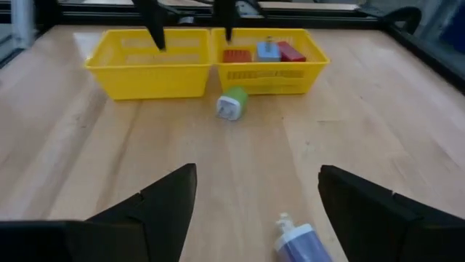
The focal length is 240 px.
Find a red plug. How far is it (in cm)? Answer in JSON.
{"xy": [233, 55], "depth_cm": 36.6}
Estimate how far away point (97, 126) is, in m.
0.282
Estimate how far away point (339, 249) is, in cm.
19.3
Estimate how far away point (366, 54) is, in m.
0.451
